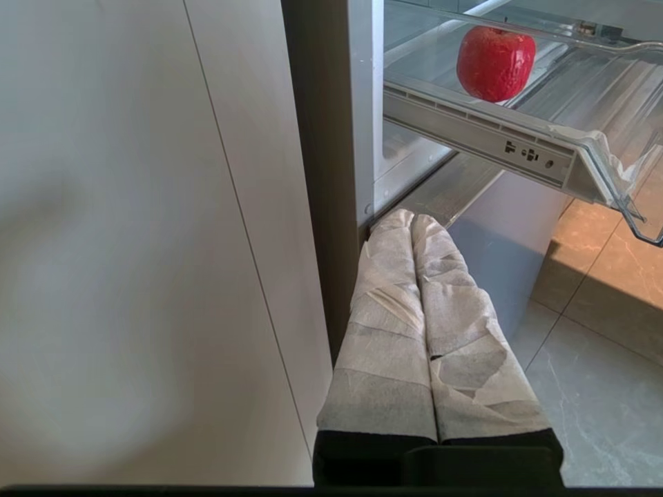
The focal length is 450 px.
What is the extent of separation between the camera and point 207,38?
24.9 cm

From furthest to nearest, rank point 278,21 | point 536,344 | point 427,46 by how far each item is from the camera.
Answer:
point 536,344 → point 427,46 → point 278,21

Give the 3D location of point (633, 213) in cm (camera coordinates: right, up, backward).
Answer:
(23.0, 2.7, -32.1)

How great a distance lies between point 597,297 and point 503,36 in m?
1.12

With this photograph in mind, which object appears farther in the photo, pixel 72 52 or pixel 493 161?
pixel 493 161

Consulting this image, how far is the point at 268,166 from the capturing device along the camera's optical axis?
0.32 meters

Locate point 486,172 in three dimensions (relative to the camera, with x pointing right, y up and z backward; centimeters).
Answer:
(16.8, 8.2, -47.3)

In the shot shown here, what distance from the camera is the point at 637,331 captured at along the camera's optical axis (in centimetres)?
117.8

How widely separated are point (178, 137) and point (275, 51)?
0.08 metres

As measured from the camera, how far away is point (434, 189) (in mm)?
456

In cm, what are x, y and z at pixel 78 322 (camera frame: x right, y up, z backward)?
(-13.8, -4.1, -25.7)

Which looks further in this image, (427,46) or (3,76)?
(427,46)

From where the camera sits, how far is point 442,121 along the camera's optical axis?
37.3cm

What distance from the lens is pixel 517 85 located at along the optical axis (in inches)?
17.15

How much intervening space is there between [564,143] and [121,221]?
0.29 metres

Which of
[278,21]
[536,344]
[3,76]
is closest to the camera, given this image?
[3,76]

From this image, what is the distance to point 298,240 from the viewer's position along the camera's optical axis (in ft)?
1.28

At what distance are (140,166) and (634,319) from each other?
1.39 m

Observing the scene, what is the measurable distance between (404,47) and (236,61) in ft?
0.84

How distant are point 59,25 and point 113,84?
30mm

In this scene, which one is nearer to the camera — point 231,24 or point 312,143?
point 231,24

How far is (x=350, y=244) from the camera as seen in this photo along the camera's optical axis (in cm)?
43.0

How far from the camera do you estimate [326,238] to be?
0.43 meters
